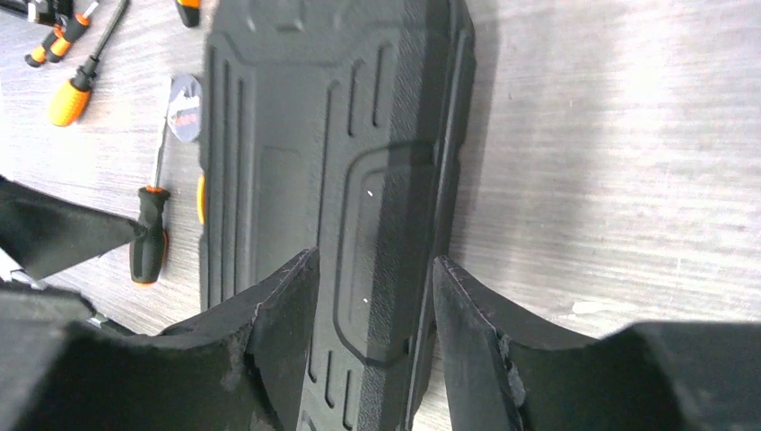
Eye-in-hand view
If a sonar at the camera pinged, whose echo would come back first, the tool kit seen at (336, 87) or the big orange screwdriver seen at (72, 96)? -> The tool kit.
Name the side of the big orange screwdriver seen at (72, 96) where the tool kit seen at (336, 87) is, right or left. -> Right.
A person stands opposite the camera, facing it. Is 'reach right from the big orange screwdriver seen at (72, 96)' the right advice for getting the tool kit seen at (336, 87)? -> No.
